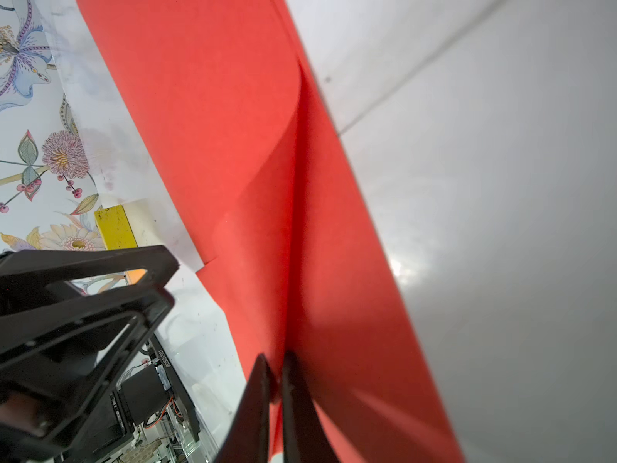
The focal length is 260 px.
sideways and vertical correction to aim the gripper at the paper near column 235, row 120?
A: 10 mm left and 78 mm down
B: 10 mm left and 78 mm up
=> B
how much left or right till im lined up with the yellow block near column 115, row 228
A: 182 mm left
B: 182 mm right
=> A
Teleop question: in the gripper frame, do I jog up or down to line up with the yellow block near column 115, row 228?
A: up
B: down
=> B
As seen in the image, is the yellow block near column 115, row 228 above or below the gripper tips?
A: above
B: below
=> A
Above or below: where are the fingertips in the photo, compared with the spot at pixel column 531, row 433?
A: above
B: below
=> A
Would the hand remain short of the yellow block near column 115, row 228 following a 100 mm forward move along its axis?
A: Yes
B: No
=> A
